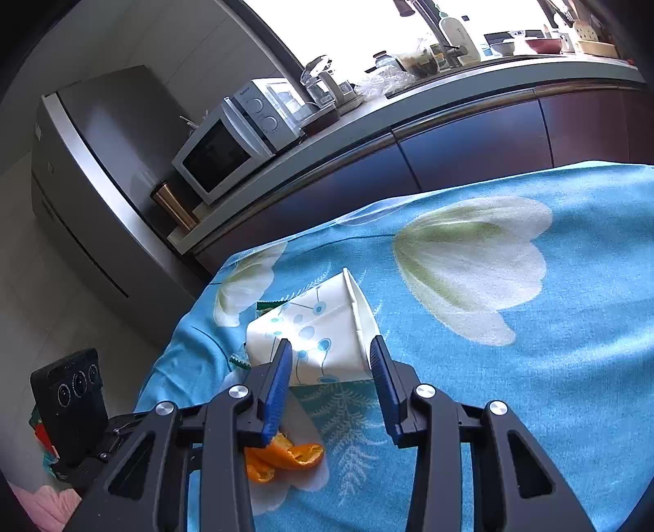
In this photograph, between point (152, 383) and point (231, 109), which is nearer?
point (152, 383)

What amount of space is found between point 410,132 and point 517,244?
37.0cm

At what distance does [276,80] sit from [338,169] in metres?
0.511

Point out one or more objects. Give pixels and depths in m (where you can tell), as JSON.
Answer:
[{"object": "candy wrapper", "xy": [271, 305]}, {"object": "tipped paper cup", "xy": [315, 331], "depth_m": 0.133}]

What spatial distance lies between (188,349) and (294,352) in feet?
0.898

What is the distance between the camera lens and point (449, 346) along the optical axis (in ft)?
0.424

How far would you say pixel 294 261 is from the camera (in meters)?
0.295

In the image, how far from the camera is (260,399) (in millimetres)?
74

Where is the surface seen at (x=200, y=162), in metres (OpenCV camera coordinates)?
(-0.440, -0.418, 0.713)

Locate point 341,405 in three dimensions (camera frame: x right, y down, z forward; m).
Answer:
(0.008, 0.075, 0.142)

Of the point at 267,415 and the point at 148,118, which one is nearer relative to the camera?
the point at 267,415

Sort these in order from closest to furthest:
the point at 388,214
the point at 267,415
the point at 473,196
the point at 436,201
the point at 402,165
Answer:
the point at 267,415
the point at 473,196
the point at 436,201
the point at 388,214
the point at 402,165

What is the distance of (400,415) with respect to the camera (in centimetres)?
6.9

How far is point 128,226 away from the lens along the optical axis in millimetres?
601

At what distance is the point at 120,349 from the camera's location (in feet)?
3.653

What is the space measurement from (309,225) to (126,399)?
4.977ft

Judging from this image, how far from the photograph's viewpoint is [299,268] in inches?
11.18

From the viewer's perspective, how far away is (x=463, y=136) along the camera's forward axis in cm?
36.7
